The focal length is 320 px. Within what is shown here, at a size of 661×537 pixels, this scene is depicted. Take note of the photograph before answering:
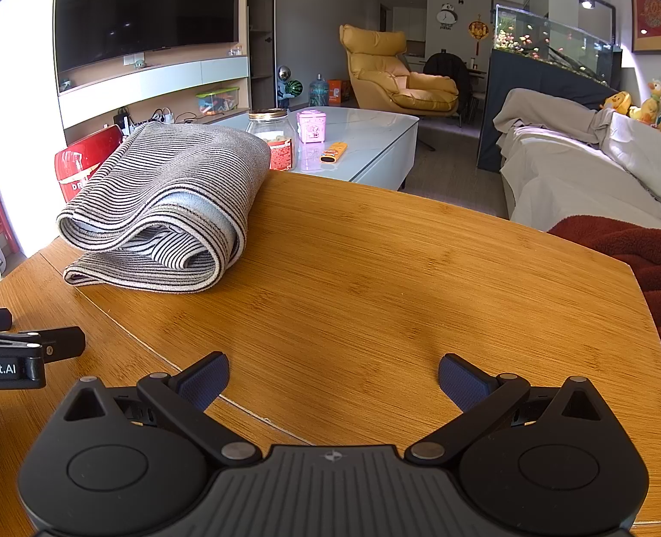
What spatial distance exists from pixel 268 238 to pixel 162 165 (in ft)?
0.383

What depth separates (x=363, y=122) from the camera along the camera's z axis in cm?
118.7

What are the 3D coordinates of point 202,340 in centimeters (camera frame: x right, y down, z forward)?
(-7.2, 4.0, 16.8)

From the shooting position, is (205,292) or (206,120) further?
(206,120)

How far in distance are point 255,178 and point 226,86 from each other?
281.4 centimetres

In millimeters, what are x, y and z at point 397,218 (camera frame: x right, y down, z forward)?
(60, -45, 282)

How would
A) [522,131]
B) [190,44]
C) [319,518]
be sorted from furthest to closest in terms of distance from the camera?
[190,44] > [522,131] > [319,518]

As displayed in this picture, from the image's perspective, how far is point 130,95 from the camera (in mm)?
1591

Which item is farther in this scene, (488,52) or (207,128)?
(488,52)

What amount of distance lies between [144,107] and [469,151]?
259.3 centimetres

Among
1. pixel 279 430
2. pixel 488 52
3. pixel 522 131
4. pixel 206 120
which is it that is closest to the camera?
pixel 279 430

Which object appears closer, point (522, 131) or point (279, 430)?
point (279, 430)

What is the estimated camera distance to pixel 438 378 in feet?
0.479

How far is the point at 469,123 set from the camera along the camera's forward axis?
3.415 metres

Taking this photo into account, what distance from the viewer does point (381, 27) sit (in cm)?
491.5

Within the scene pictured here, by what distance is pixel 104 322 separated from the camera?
176 mm

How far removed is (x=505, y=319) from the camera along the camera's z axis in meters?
0.182

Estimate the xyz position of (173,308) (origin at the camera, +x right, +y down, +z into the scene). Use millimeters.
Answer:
(-101, 25, 189)

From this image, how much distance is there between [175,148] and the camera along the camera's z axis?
0.861 ft

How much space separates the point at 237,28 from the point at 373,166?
2.438 metres

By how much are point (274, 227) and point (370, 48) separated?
2629 millimetres

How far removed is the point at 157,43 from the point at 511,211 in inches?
95.65

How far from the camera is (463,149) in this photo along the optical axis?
2446 mm
